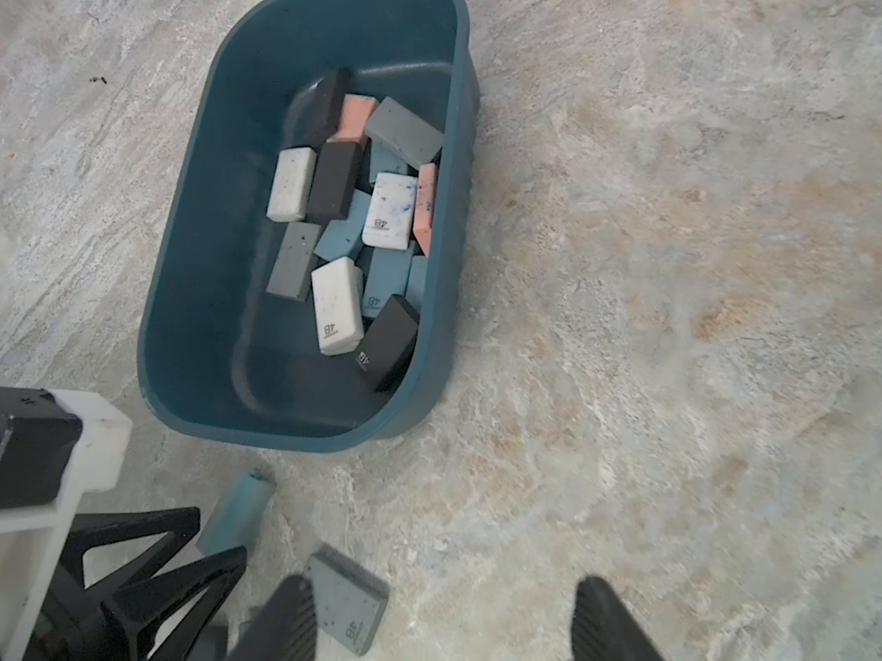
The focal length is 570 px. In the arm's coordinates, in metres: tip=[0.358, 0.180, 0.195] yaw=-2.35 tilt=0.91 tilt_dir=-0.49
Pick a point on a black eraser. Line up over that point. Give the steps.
Black eraser: pixel (385, 350)
Going straight down, the gripper lands at: (585, 568)
Offset right in the image: about -0.092 m
Offset up in the image: about 0.095 m
Image right, in the arm's axes = (cos(yaw), sin(yaw)) = (cos(-2.35), sin(-2.35)) = (-0.703, -0.711)
Image up, in the arm's axes = (-sin(yaw), cos(yaw)) = (0.711, -0.703)
Move = offset right * image right + offset up * image up = -0.092 * (-0.703, -0.711) + 0.095 * (0.711, -0.703) = (0.132, -0.001) m
Goal = tip + move = (0.358, 0.180) + (0.132, -0.001) = (0.490, 0.179) m
Distance to move = sqrt(0.132^2 + (-0.001)^2) = 0.132 m
Lined up before moving (within 0.02 m)? 0.132 >= 0.02, so no
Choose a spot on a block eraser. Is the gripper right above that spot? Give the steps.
Block eraser: pixel (334, 279)
Going straight down, the gripper lands at: (585, 568)
Offset right in the image: about -0.122 m
Offset up in the image: about 0.133 m
Image right, in the arm's axes = (cos(yaw), sin(yaw)) = (cos(-2.35), sin(-2.35)) = (-0.703, -0.711)
Image up, in the arm's axes = (-sin(yaw), cos(yaw)) = (0.711, -0.703)
Move = offset right * image right + offset up * image up = -0.122 * (-0.703, -0.711) + 0.133 * (0.711, -0.703) = (0.180, -0.007) m
Goal = tip + move = (0.358, 0.180) + (0.180, -0.007) = (0.538, 0.173) m
Distance to move = sqrt(0.180^2 + (-0.007)^2) = 0.180 m
Lined up (within 0.02 m)? 0.180 >= 0.02, so no
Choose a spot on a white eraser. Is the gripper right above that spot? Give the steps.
White eraser: pixel (295, 167)
Going straight down, the gripper lands at: (585, 568)
Offset right in the image: about -0.163 m
Offset up in the image: about 0.215 m
Image right, in the arm's axes = (cos(yaw), sin(yaw)) = (cos(-2.35), sin(-2.35)) = (-0.703, -0.711)
Image up, in the arm's axes = (-sin(yaw), cos(yaw)) = (0.711, -0.703)
Move = offset right * image right + offset up * image up = -0.163 * (-0.703, -0.711) + 0.215 * (0.711, -0.703) = (0.267, -0.035) m
Goal = tip + move = (0.358, 0.180) + (0.267, -0.035) = (0.625, 0.145) m
Distance to move = sqrt(0.267^2 + (-0.035)^2) = 0.269 m
Lined up (within 0.02 m)? 0.269 >= 0.02, so no
